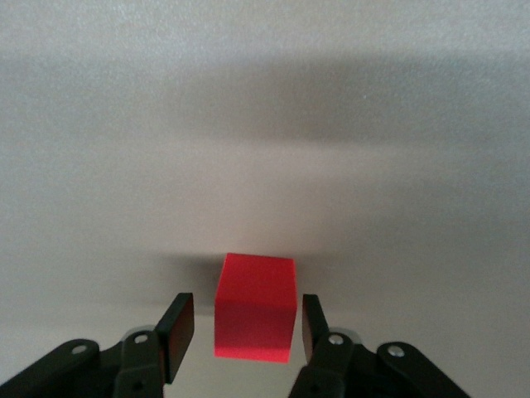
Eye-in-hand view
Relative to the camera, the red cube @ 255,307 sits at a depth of 12.9 cm.
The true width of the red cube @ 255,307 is 3.4 cm.
